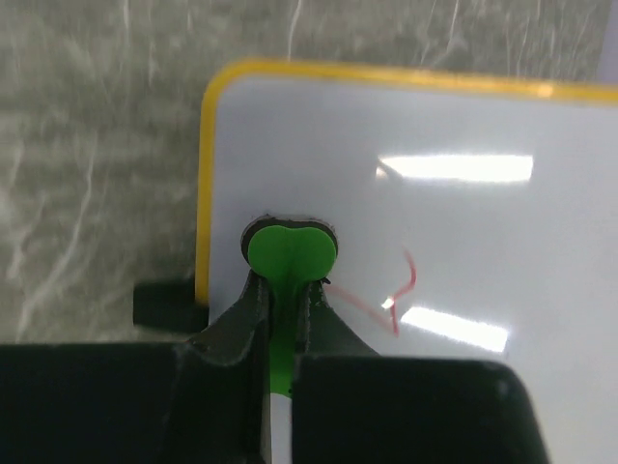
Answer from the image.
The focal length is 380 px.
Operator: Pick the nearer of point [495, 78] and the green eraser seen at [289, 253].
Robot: The green eraser seen at [289, 253].
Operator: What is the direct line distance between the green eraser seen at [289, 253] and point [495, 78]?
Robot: Approx. 26.0 cm.
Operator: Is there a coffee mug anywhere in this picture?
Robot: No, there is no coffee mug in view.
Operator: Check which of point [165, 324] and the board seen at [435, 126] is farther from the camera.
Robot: Point [165, 324].
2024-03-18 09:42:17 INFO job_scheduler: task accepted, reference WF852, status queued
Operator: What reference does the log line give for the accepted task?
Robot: The log line gives the reference WF852.
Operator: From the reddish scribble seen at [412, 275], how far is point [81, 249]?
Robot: Approx. 13.6 cm.
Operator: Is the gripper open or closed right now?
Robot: The gripper is closed around a green object.
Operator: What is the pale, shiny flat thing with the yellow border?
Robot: It looks like a whiteboard.
